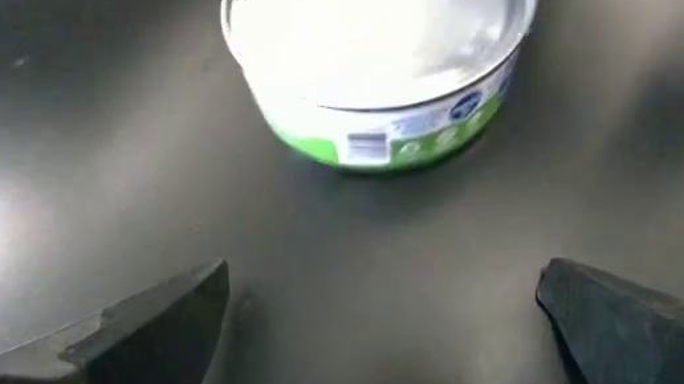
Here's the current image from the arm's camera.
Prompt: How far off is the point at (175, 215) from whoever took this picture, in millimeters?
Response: It's about 125 millimeters away.

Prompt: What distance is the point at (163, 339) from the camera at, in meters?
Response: Somewhere near 0.076 meters.

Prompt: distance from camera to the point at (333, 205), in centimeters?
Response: It's 12.0 centimeters away.

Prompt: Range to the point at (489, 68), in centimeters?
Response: Maybe 9.6 centimeters.

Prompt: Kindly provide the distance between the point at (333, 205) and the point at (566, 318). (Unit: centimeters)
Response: Roughly 6.4 centimeters.

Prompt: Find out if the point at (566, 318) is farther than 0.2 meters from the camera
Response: nope

